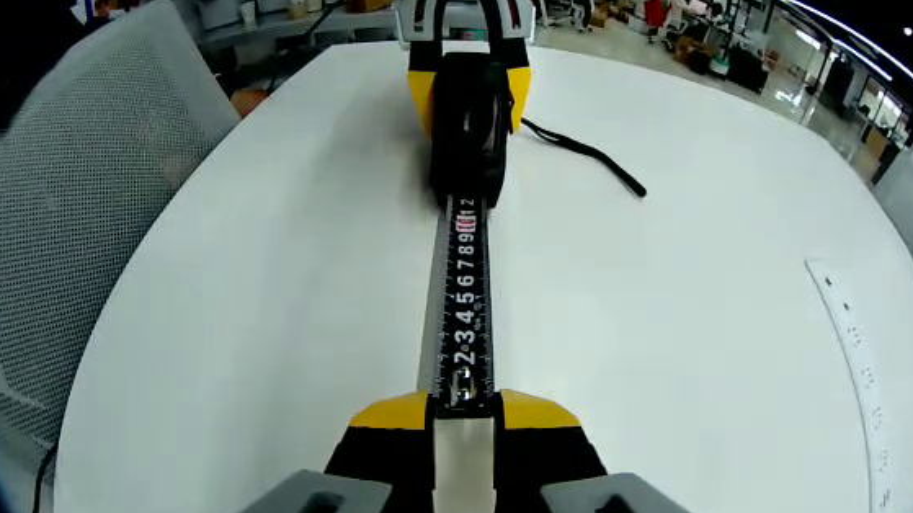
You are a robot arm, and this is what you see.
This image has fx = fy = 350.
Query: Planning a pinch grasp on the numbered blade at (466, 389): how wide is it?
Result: 0.8 in.
